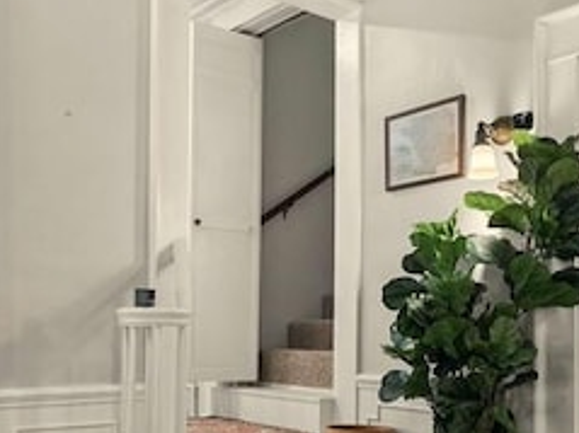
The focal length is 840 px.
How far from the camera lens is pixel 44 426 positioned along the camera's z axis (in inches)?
113

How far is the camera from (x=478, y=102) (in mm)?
3556

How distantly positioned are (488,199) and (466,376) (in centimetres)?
67

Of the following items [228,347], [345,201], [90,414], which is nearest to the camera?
[90,414]

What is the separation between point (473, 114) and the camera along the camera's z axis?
3565 millimetres

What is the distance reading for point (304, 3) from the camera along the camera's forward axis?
395 centimetres

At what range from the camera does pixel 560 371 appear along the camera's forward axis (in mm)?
3141

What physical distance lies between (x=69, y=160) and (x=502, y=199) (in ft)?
5.25

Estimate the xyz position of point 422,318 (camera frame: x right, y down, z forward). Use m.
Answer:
(0.51, 0.39, 3.19)

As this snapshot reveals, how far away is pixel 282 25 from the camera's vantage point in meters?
5.84

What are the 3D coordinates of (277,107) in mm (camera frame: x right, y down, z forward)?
(-89, -729, 5772)

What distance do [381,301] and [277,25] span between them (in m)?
2.57

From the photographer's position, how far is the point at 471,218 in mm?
3505

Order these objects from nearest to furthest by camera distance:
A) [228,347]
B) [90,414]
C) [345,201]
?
1. [90,414]
2. [345,201]
3. [228,347]

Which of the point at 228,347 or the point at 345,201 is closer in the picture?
the point at 345,201

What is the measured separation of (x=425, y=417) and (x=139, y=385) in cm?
136

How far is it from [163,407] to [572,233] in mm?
1573

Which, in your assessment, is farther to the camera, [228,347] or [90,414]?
[228,347]

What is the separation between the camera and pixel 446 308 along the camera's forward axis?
3.13 meters

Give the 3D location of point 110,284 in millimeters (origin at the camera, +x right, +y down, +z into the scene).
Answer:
(-675, 259, 3105)

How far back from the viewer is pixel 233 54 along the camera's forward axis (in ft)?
17.5

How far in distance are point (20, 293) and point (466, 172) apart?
186 centimetres
